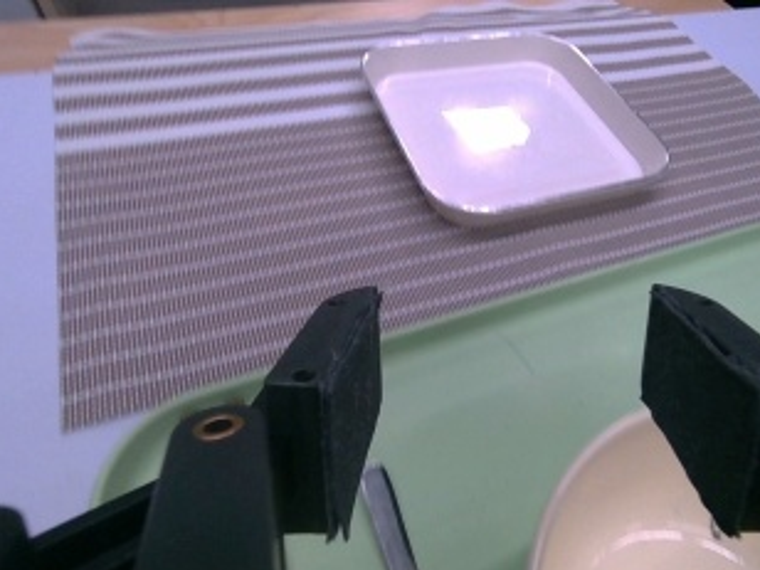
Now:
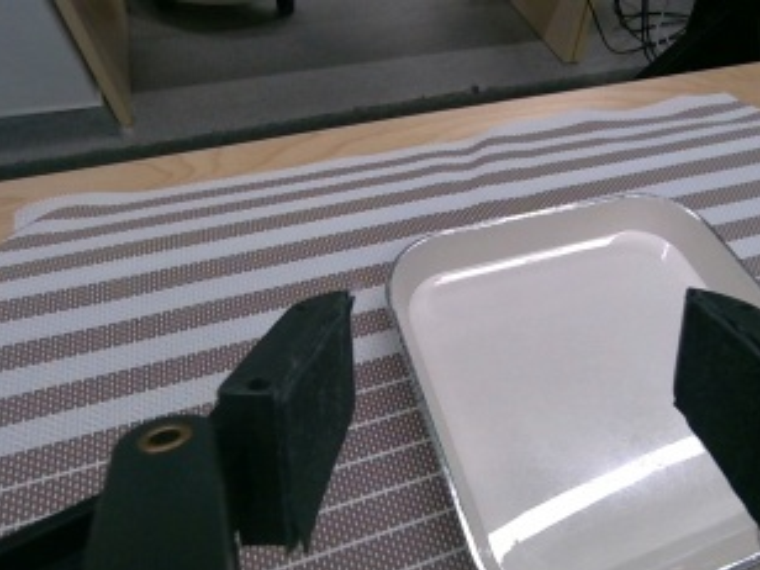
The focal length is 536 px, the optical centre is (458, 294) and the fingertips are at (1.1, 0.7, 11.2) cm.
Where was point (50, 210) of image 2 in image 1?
[103, 35]
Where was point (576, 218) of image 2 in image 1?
[492, 47]
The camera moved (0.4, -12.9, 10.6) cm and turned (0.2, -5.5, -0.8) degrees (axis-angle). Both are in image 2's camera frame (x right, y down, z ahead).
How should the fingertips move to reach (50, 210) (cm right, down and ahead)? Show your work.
Match in image 1: (103, 35)
Lens distortion: small
Corrected for the turn = (103, 35) rotated by (-0.2, 5.5, 0.8) degrees = (177, 47)
Shift in y = 47 − 210 = -163 px
Pixels from centre = 47 − 294 = -247 px
Depth = (focal length × move down − pixels from centre × move ahead) ÷ shift = (536 × (-12.9) − (-247) × 10.6) ÷ (-163) = (-6914.4 − (-2618.2)) ÷ (-163) = -4296.2 ÷ (-163) = 26.4 cm
Right of the camera ≈ -20.4 cm
Down from the camera ≈ -4.2 cm
Offset = (right, down, depth) − fingertips = (-20.4, -4.2, 26.4) − (1.1, 0.7, 11.2) = (-21.5, -4.9, 15.2) cm
Between the fingers? no
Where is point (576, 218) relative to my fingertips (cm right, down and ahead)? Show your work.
Match in image 1: (492, 47)
Lens distortion: small
Corrected for the turn = (492, 47) rotated by (-0.2, 5.5, 0.8) degrees = (548, 47)
Shift in y = 47 − 218 = -171 px
Pixels from centre = 47 − 294 = -247 px
Depth = (focal length × move down − pixels from centre × move ahead) ÷ shift = (536 × (-12.9) − (-247) × 10.6) ÷ (-171) = (-6914.4 − (-2618.2)) ÷ (-171) = -4296.2 ÷ (-171) = 25.1 cm
Right of the camera = (x − centre x) × depth ÷ focal length = (576 − 458) × 25.1 ÷ 536 = 5.5 cm
Down from the camera = (y − centre y) × depth ÷ focal length = (218 − 294) × 25.1 ÷ 536 = -3.6 cm
Offset = (right, down, depth) − fingertips = (5.5, -3.6, 25.1) − (1.1, 0.7, 11.2) = (4.4, -4.3, 13.9) cm
Between the fingers? no
